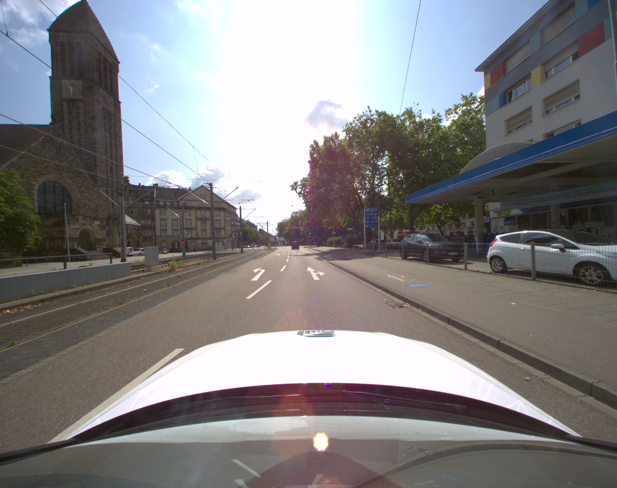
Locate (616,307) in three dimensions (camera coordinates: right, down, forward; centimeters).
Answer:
(540, 114, 411)

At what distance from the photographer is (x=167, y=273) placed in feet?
40.4

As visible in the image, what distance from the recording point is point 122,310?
5.50 meters

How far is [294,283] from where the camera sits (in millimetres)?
8733

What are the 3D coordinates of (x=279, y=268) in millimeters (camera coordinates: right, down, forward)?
(-1986, 1500, 13558)

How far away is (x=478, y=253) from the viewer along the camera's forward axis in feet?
27.7

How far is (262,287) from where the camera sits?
7.79 metres

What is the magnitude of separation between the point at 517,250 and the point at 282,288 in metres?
7.69

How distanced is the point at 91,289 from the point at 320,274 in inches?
335

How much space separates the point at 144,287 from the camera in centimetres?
834

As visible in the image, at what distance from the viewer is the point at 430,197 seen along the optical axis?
57.4 ft

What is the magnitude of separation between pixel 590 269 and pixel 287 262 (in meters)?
14.3

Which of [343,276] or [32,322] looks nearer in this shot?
[32,322]

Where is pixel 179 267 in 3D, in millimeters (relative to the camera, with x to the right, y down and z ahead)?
(-8308, 1556, 14350)

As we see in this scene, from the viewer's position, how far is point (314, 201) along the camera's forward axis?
1413 inches

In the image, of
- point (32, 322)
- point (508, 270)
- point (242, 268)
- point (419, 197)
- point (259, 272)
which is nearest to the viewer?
point (32, 322)

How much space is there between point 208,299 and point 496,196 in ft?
72.3

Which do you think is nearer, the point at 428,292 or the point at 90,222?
the point at 428,292

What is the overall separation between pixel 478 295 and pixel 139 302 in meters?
8.61

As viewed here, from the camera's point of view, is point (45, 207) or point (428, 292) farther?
point (45, 207)

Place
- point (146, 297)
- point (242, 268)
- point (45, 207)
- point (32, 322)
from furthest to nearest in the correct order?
point (45, 207), point (242, 268), point (146, 297), point (32, 322)

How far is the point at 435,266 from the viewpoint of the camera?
10.3 meters

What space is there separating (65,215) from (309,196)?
109 ft
